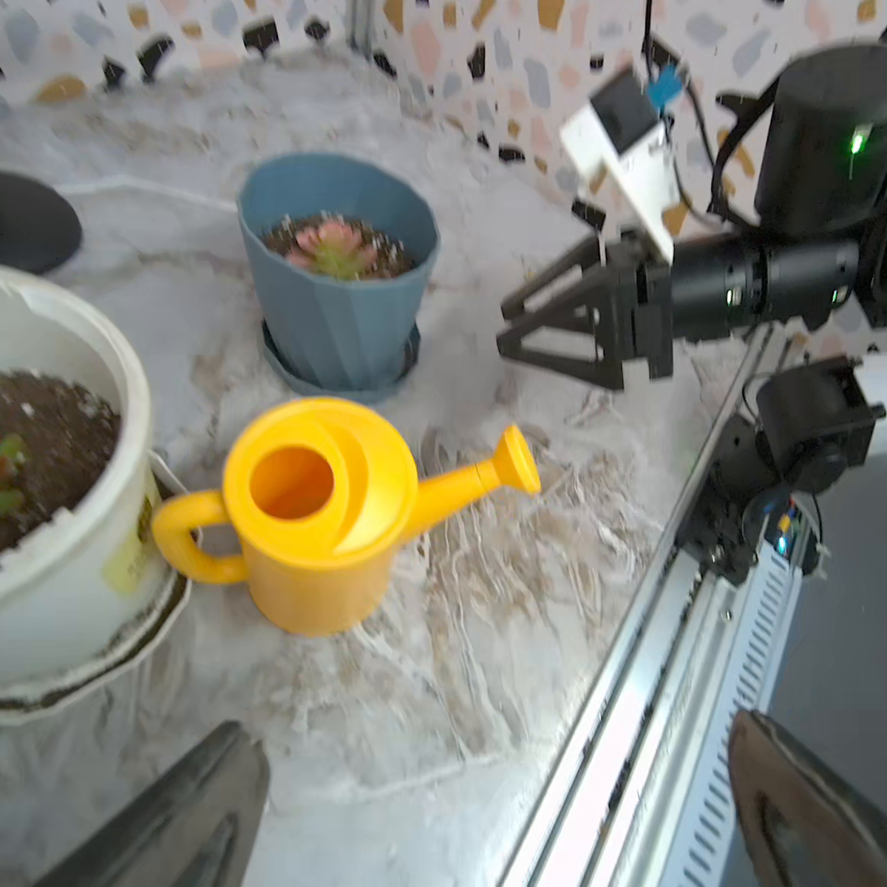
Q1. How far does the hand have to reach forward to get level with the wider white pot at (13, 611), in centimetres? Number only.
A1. 8.1

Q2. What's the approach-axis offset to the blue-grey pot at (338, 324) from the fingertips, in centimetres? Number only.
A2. 28.1

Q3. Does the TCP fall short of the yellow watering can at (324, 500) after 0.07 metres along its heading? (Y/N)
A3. Y

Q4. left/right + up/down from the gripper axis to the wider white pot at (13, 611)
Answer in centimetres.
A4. left by 18.2, down by 4.3

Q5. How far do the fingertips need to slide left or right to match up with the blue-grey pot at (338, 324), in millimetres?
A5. left by 107

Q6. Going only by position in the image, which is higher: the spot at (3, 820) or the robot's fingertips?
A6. the robot's fingertips

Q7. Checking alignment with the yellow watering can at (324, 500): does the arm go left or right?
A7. left

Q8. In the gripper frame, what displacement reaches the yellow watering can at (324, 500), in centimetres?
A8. left by 9.4, down by 5.3, forward by 17.3

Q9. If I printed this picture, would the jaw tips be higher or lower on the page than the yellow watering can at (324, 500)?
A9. lower

